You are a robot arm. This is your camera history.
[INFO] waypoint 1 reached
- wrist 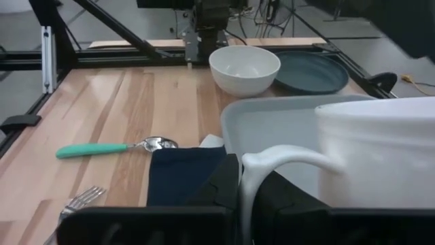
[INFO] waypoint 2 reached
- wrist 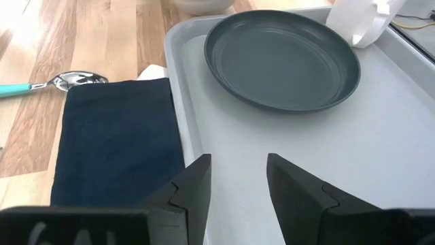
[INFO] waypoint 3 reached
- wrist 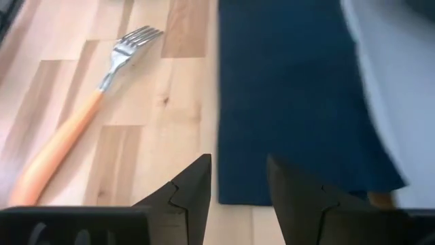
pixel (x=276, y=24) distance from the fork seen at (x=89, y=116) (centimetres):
19
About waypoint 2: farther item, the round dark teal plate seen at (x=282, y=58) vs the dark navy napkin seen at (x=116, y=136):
round dark teal plate
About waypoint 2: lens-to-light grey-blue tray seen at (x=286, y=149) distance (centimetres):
24
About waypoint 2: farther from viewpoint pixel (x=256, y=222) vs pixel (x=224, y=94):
pixel (x=224, y=94)
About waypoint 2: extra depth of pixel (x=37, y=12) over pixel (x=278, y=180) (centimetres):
28
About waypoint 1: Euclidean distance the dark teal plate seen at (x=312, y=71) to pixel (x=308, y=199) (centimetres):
57
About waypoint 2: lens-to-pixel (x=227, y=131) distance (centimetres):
25
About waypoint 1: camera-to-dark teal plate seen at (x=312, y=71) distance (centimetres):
57
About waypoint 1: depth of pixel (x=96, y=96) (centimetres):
48
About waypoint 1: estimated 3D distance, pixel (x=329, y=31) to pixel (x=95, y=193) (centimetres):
368
